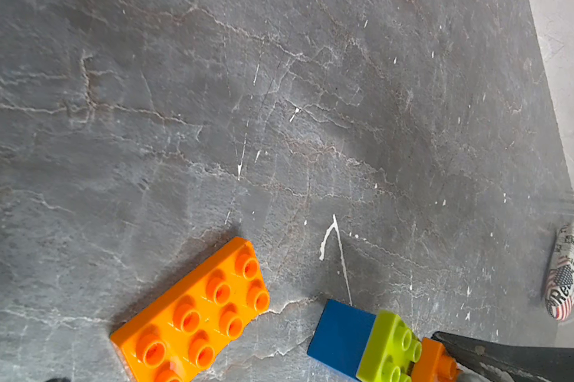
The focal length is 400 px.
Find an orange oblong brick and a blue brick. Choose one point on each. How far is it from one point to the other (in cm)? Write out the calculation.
Orange oblong brick: pixel (169, 344), depth ≈ 14.5 cm
Blue brick: pixel (342, 334), depth ≈ 21.0 cm
Offset in the image plane ≈ 8.0 cm
Depth offset = 21.0 - 14.5 = 6.5 cm
Distance = √(offset in the image plane² + depth offset²) = √(8.0² + 6.5²) = 10.3 cm
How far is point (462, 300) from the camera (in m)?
0.375
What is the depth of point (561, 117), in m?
0.641
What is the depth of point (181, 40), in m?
0.151
